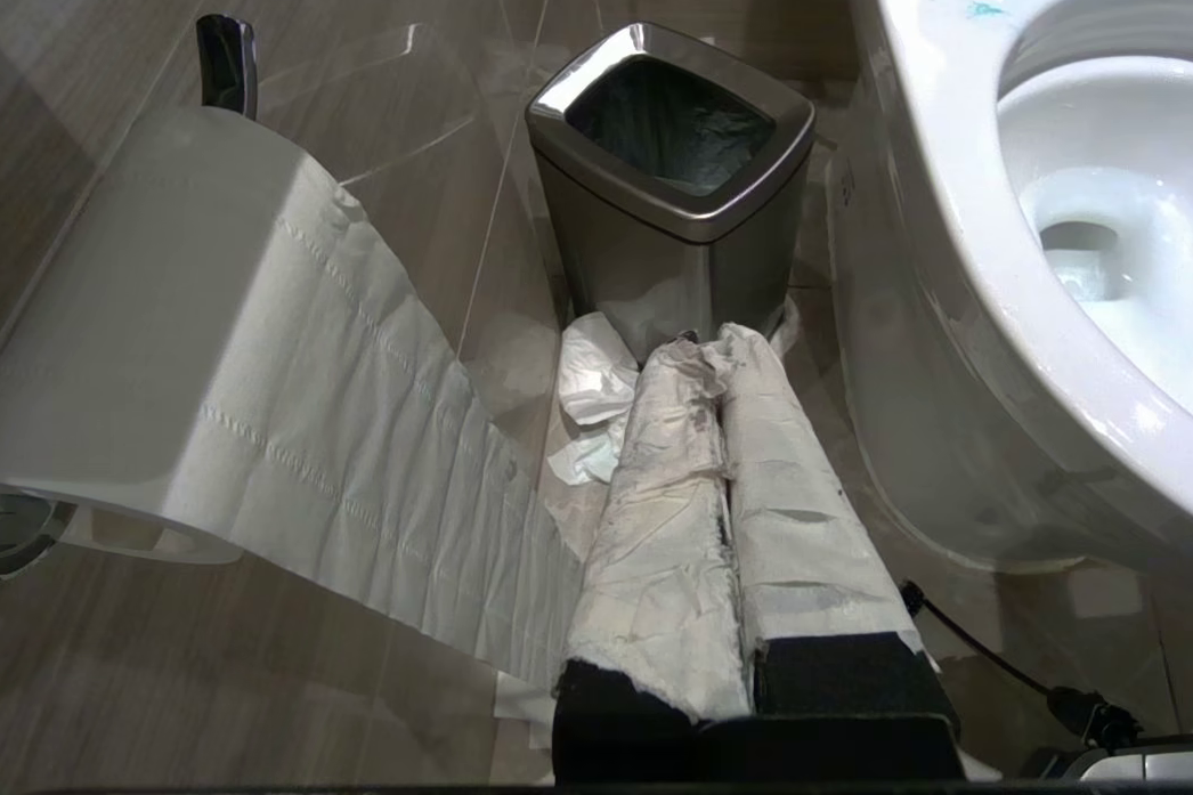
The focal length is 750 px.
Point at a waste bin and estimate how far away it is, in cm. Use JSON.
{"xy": [668, 129], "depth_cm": 76.9}
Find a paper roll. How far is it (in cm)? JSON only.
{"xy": [228, 399], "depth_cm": 17.9}
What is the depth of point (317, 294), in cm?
21.1
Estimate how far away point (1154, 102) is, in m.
0.586
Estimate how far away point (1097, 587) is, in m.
0.774
